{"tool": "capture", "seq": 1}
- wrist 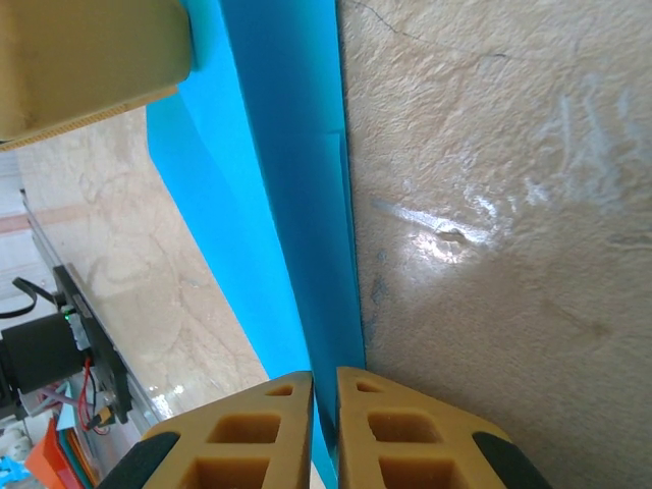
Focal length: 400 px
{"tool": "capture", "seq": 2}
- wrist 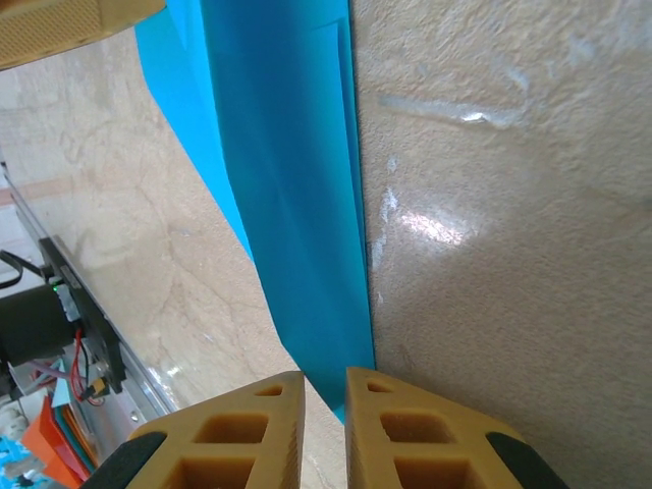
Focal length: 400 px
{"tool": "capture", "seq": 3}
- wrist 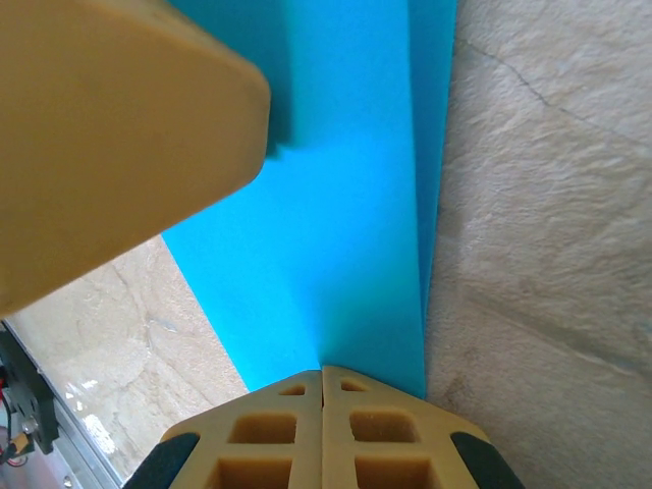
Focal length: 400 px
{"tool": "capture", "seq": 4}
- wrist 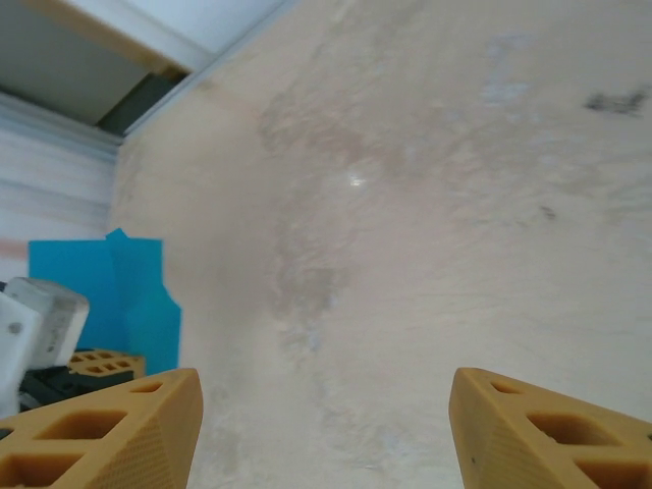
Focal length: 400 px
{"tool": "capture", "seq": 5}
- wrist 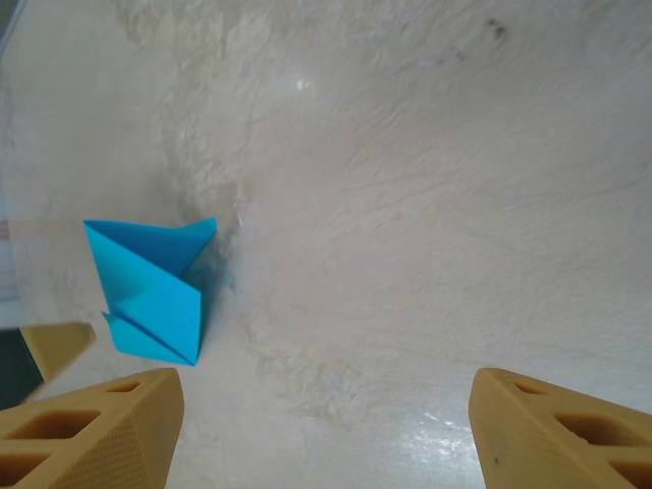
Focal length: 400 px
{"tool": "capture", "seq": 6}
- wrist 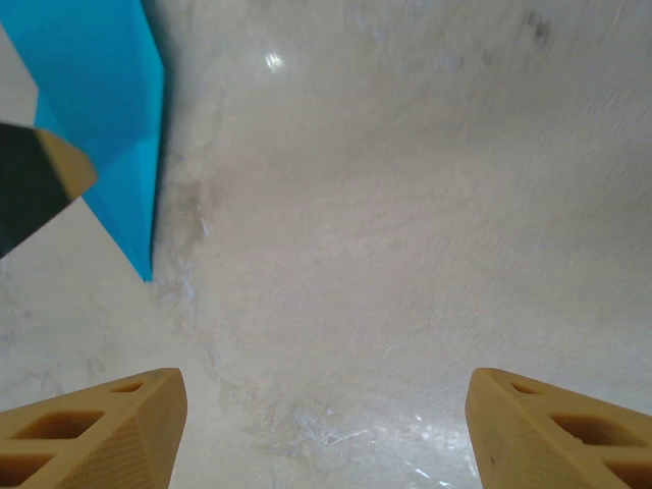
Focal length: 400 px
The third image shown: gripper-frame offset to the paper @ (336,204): Right: 0.2 cm, up: 4.6 cm and back: 0.2 cm
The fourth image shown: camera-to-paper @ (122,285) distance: 30.8 cm
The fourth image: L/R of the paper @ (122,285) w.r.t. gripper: Left
